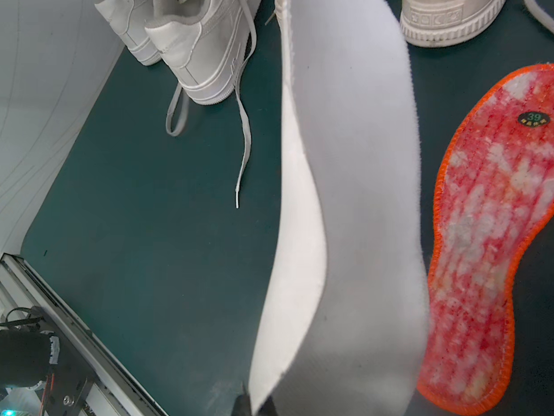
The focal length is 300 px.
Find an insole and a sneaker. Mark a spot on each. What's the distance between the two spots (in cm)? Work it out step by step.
Insole: pixel (515, 155), depth ≈ 21.3 cm
Sneaker: pixel (201, 24), depth ≈ 33.4 cm
Offset in the image plane ≈ 29.2 cm
Depth offset = 33.4 - 21.3 = 12.1 cm
Straight-line distance = √(offset in the image plane² + depth offset²) = √(29.2² + 12.1²) = 31.6 cm
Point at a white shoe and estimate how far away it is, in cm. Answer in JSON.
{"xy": [449, 7], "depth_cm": 24.7}
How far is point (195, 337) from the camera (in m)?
0.311
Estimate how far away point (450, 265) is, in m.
0.210
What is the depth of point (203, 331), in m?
0.308
